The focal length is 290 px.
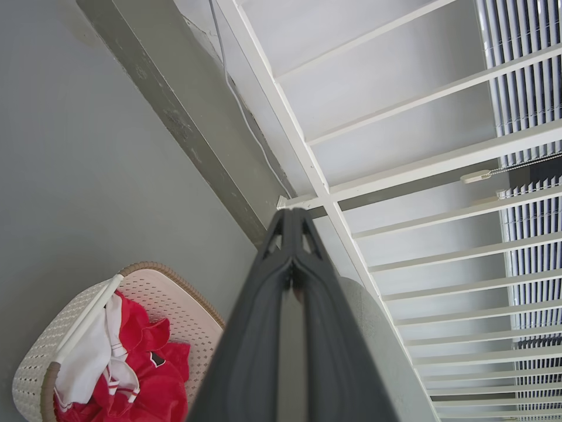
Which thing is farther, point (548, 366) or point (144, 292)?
point (548, 366)

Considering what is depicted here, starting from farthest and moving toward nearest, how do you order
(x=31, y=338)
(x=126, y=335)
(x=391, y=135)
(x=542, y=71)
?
(x=391, y=135), (x=542, y=71), (x=126, y=335), (x=31, y=338)

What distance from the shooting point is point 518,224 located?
90.5 cm

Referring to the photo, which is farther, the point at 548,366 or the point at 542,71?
the point at 548,366

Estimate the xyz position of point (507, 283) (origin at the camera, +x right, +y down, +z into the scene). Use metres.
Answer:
(0.811, 0.262, 1.011)

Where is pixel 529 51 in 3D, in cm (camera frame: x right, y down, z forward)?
(56.9, -36.5, 61.6)

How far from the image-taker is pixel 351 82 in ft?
3.01

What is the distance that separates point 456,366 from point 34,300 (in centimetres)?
165.4

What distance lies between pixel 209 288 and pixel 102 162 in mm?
361

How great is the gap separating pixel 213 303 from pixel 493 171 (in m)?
0.88

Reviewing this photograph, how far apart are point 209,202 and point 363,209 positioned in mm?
646

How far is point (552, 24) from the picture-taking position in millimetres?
578

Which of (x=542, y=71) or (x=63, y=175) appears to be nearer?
(x=63, y=175)

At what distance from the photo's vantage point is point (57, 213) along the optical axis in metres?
0.44

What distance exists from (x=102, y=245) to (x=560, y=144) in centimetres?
116.1

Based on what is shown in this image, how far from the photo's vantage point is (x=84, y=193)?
48.5 centimetres

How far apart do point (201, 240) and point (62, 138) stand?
1.156ft

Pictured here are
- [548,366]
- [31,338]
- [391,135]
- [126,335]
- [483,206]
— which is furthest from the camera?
[548,366]

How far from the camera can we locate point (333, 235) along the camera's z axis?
4.008 feet

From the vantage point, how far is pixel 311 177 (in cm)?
86.6

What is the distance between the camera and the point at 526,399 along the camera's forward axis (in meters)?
1.34

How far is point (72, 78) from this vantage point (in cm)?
51.0

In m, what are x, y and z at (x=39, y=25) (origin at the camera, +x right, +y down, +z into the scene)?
(-0.427, -0.327, 0.472)
